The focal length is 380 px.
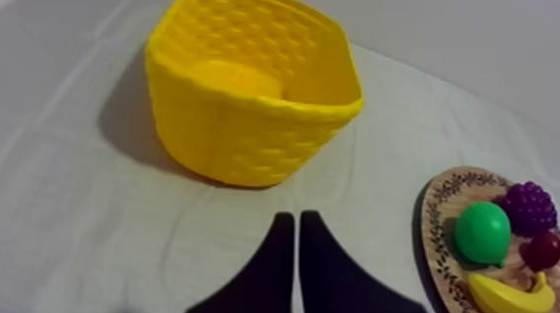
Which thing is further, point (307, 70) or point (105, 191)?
point (307, 70)

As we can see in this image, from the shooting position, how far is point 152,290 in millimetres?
268

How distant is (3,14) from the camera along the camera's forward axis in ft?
1.482

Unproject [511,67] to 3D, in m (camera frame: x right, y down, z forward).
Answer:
(0.507, -0.196, 0.703)

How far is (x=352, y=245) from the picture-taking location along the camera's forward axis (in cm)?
36.4

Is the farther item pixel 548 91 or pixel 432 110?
pixel 548 91

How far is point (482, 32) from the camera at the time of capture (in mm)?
663

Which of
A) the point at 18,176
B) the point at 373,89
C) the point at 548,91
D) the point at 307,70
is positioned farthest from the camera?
the point at 548,91

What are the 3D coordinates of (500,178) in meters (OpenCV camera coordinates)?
(0.349, 0.035, 0.526)

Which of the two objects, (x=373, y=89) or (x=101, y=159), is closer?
(x=101, y=159)

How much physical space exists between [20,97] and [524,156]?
2.749ft

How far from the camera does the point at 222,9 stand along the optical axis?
431 mm

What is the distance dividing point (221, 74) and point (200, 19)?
0.078 metres

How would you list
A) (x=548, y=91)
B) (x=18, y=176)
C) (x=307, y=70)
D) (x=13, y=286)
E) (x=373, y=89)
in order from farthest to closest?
1. (x=548, y=91)
2. (x=373, y=89)
3. (x=307, y=70)
4. (x=18, y=176)
5. (x=13, y=286)

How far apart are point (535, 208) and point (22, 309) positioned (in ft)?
1.937

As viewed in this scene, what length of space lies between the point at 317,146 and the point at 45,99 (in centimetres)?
31.0

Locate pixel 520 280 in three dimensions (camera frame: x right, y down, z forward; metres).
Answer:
(0.308, 0.160, 0.397)

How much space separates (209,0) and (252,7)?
5.3 cm

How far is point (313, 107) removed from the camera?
292 millimetres

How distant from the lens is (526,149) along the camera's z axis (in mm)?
673

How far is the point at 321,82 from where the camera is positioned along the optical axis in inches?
17.02

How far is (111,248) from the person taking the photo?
281mm

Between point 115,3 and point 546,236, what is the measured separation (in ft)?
2.463
